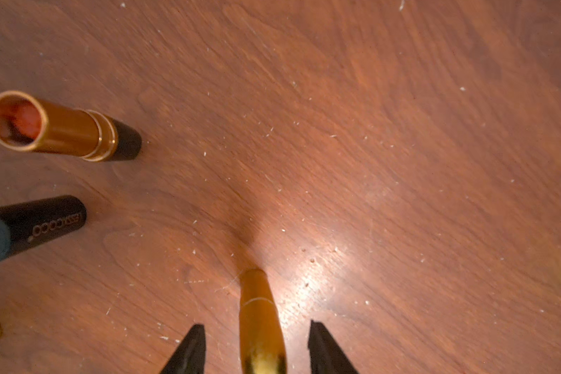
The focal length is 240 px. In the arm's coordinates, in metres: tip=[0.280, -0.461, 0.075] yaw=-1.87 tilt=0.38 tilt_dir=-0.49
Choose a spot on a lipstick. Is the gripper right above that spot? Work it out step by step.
Lipstick: pixel (30, 124)
Spot straight below the gripper: (259, 324)
Gap right in the picture: about -0.075 m
Gap up in the picture: about 0.075 m
Picture right, in the arm's axes = (cos(yaw), sin(yaw)) = (cos(-1.87), sin(-1.87)) = (-0.295, -0.956)
Picture up, in the arm's axes = (-sin(yaw), cos(yaw)) = (0.956, -0.295)
Move = gap right * picture right + gap up * picture up = -0.075 * (-0.295, -0.956) + 0.075 * (0.956, -0.295) = (0.094, 0.050) m
New position = tip + move = (0.280, -0.461) + (0.094, 0.050) = (0.374, -0.411) m
Length of the move = sqrt(0.094^2 + 0.050^2) = 0.106 m
Lined up (within 0.02 m)? 0.106 >= 0.02, so no
